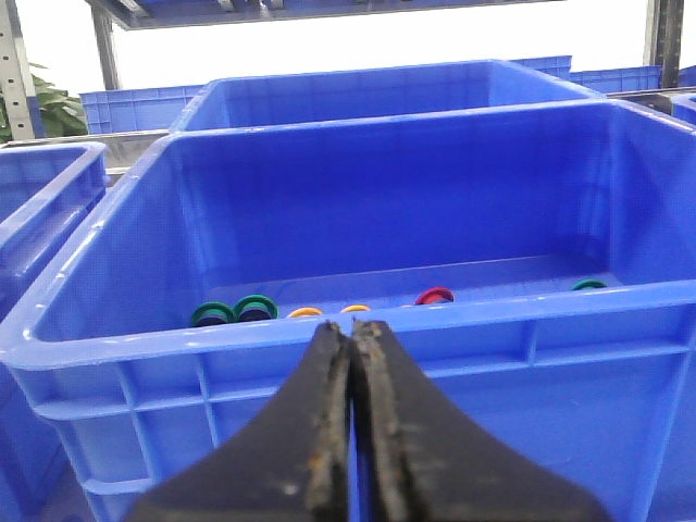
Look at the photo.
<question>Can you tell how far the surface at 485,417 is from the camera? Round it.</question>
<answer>0.24 m</answer>
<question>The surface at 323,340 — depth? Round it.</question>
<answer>0.11 m</answer>
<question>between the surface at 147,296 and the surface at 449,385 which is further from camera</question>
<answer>the surface at 147,296</answer>
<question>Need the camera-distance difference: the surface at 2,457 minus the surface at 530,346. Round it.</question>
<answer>0.07 m</answer>
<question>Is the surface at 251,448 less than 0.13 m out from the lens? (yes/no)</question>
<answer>yes</answer>
